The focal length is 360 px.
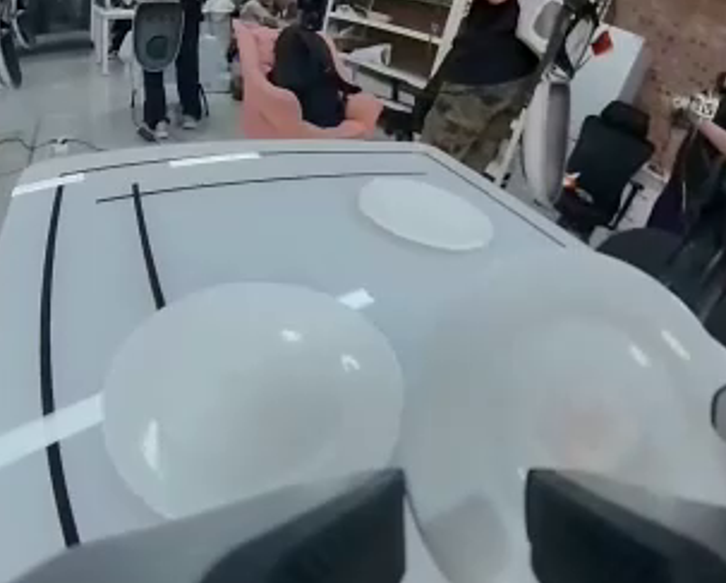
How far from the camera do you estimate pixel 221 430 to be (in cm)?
17.6

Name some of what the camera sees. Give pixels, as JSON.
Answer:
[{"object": "held plate", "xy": [607, 373]}]

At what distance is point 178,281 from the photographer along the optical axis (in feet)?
0.830

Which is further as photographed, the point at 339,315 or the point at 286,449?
the point at 339,315

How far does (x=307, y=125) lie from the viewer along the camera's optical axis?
167.6 centimetres

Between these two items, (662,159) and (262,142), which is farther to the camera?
(662,159)

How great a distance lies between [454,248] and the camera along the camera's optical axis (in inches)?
13.44

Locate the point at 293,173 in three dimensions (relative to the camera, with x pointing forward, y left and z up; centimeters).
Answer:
(41.5, 8.3, 13.4)

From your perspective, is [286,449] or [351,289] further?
[351,289]

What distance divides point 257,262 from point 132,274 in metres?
0.090

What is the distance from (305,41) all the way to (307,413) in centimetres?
196.2

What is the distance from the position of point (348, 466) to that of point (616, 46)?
273.3cm

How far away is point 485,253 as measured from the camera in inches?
13.78

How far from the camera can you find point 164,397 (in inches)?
7.10

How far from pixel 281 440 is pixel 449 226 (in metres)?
0.279

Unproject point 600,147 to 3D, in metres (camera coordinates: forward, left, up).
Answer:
(1.875, -1.463, 0.946)

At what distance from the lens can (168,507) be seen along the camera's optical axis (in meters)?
0.144

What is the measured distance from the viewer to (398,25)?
3.436m
